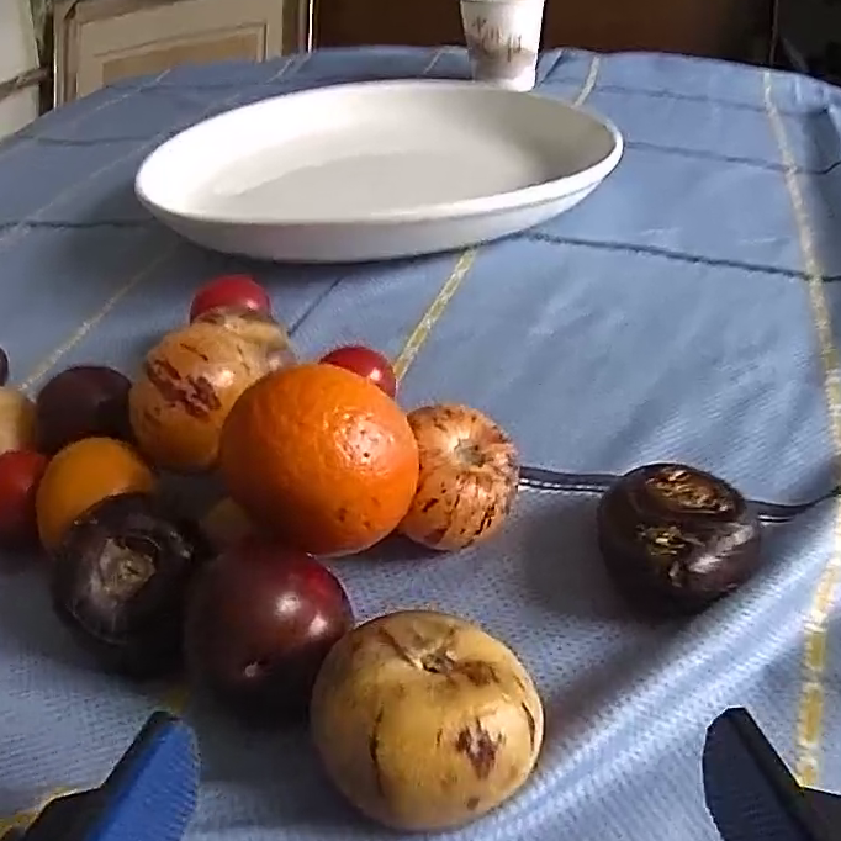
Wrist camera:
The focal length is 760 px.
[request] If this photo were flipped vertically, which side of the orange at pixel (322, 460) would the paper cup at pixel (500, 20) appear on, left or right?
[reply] right
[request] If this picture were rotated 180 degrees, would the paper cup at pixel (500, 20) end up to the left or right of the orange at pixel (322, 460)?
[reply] left
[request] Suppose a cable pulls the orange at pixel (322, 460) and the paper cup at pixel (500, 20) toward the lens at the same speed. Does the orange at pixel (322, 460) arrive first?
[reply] yes
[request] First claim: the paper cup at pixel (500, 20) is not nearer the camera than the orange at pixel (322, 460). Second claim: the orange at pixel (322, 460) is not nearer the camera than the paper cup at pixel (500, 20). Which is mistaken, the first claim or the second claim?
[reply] the second claim
